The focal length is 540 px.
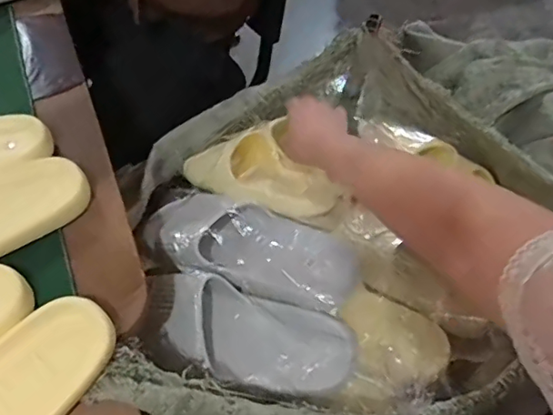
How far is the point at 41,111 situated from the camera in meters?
0.633

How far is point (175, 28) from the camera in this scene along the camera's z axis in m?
0.892

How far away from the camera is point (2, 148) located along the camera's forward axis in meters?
0.575

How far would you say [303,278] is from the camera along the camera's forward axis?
601 millimetres

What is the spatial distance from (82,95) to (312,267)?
34.5cm

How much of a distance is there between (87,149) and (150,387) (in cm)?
27.8

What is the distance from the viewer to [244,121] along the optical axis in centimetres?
81.2

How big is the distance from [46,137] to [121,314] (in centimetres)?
23.2

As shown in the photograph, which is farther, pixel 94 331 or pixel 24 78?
pixel 24 78

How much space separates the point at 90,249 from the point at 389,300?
0.348 metres

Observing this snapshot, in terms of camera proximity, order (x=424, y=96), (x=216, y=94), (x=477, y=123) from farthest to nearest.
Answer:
1. (x=216, y=94)
2. (x=424, y=96)
3. (x=477, y=123)

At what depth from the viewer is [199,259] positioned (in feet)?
1.967

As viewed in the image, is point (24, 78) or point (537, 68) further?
point (537, 68)

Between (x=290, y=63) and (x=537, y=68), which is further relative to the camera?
(x=290, y=63)

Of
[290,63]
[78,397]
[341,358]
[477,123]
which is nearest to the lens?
[78,397]

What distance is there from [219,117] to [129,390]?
472 mm

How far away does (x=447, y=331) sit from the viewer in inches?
25.35

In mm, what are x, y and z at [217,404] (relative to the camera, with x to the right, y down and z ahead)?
(-52, 174, 479)

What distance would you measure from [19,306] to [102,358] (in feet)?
0.292

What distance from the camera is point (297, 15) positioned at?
6.368ft

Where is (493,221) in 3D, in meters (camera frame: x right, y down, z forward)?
(0.166, 0.011, 0.425)

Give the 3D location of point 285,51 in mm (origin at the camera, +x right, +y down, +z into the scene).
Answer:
(31, -563, 1968)

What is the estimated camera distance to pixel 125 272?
52.0 cm
